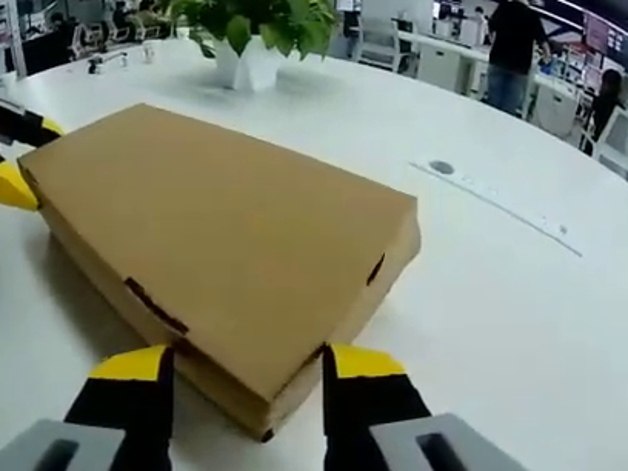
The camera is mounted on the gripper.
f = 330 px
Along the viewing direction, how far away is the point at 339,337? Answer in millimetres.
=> 128 mm
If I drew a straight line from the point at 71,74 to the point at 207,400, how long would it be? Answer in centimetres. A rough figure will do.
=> 128 cm
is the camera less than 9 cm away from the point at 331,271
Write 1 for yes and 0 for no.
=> 0
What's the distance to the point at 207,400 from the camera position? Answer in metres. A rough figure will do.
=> 0.17 m
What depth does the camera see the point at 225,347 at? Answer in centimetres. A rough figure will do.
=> 11 cm
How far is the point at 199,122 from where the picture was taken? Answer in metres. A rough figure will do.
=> 0.25 m
